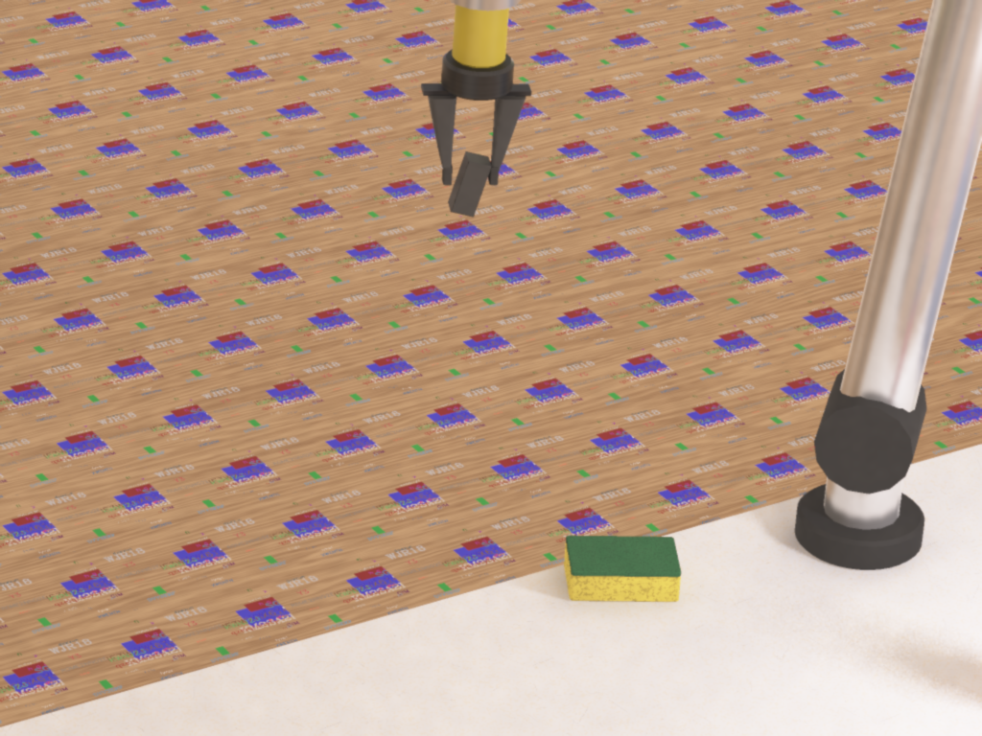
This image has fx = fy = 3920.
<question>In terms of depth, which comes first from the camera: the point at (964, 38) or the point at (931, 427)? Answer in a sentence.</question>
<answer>Of the two, the point at (964, 38) and the point at (931, 427), the one nearest the camera is the point at (964, 38).</answer>
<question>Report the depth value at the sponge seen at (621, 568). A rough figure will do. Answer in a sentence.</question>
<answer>The picture puts the sponge seen at (621, 568) at a depth of 4.0 m.</answer>
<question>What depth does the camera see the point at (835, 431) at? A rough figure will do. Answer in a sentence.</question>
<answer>Relative to the camera, the point at (835, 431) sits at a depth of 4.0 m.</answer>
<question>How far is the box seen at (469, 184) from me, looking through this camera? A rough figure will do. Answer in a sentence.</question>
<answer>Along the camera's viewing axis, the box seen at (469, 184) is 4.0 m out.</answer>
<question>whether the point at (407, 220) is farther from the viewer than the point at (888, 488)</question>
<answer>yes</answer>
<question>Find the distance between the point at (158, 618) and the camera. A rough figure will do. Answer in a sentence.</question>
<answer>The distance between the lens and the point at (158, 618) is 5.6 m.</answer>
